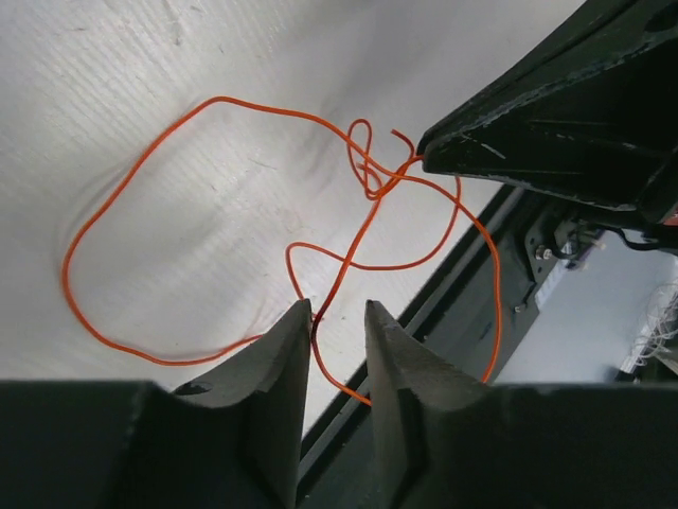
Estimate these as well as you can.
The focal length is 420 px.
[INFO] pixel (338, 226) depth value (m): 0.23
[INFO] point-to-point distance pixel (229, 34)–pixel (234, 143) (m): 0.04
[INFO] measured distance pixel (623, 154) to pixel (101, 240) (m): 0.19
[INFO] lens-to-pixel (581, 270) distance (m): 0.46
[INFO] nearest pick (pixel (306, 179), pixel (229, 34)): pixel (229, 34)
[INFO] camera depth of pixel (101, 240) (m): 0.16
